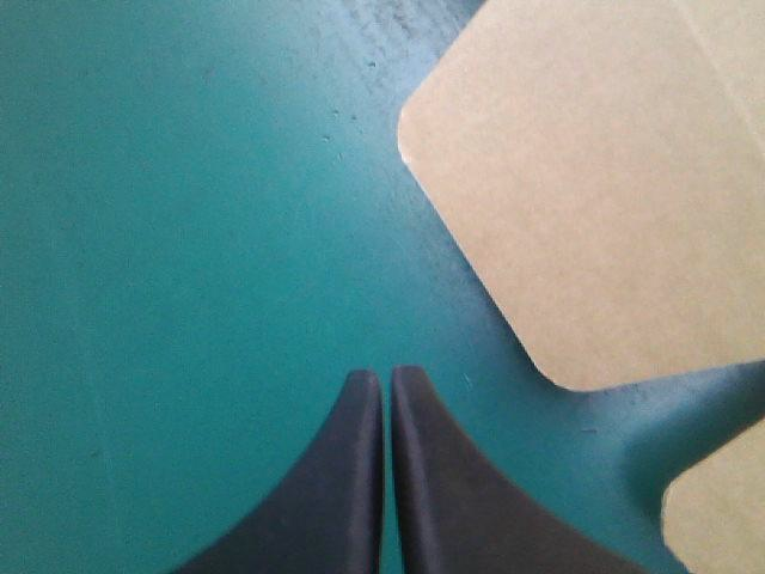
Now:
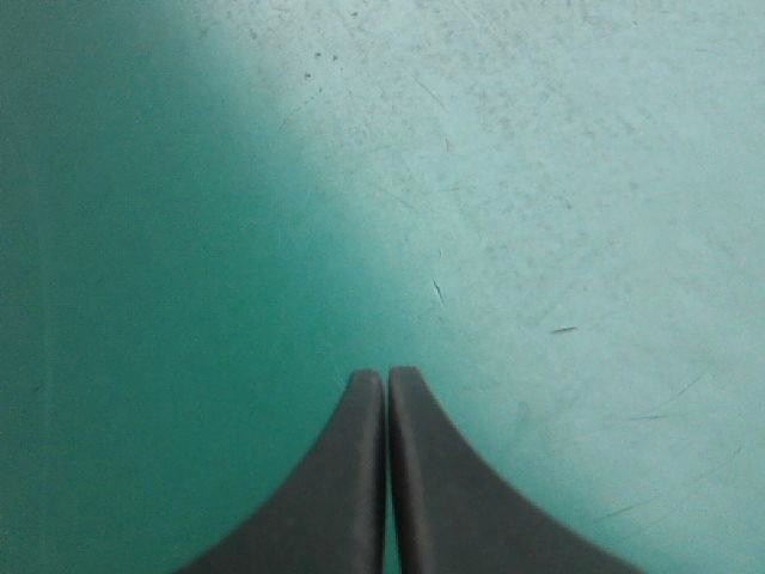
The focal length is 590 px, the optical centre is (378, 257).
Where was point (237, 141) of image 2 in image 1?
[260, 209]
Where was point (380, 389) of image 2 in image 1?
on the gripper
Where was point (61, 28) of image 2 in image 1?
[50, 52]
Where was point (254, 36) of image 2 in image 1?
[265, 83]
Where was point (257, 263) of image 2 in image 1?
[293, 343]
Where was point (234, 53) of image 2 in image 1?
[247, 103]
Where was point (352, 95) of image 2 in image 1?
[375, 166]
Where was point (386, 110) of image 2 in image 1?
[412, 187]
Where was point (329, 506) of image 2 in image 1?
on the gripper
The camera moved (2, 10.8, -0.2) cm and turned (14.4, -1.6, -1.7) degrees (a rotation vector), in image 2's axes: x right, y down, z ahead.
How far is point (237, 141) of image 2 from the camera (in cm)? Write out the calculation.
In image 1: (260, 209)
Lens distortion: small
With the camera's turn undone = (260, 209) rotated by (-14.4, 1.6, 1.7) degrees = (275, 355)
Parallax in y = 355 - 141 = 214 px
Pixels from centre = 355 - 257 = 98 px
Depth = (focal length × move down - pixels from centre × move ahead) / parallax = (590 × 10.8 - 98 × (-0.2)) / 214 = (6372 - (-19.6)) / 214 = 6391.6 / 214 = 29.9 cm
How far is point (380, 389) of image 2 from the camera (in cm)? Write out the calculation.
In image 1: it moves with the camera, so can't triangulate
Depth ≈ 10.6 cm
